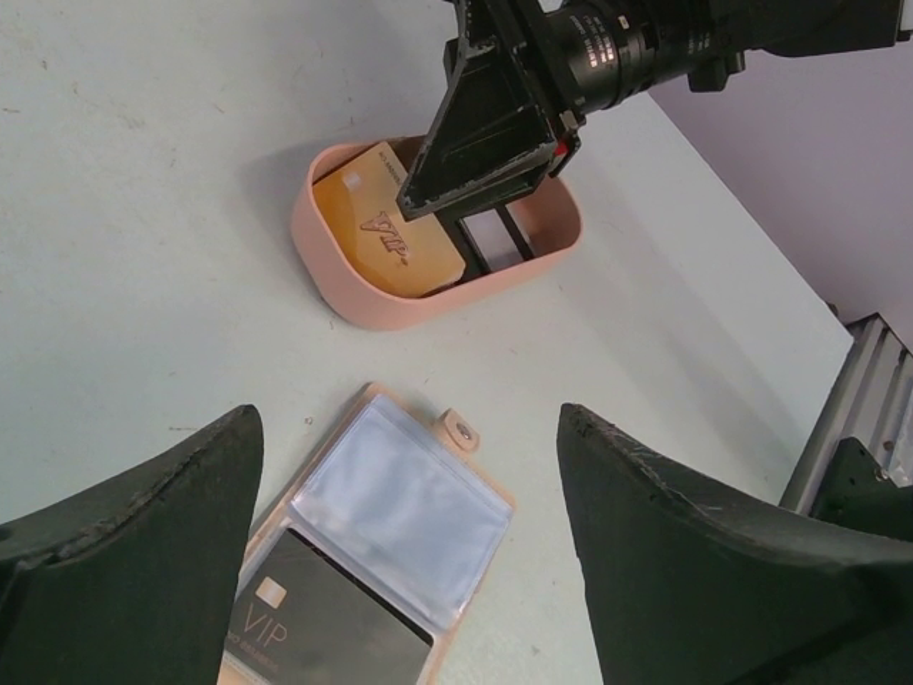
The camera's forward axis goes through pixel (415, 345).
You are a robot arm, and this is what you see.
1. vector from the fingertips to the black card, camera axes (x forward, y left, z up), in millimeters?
(104, 39, -102)
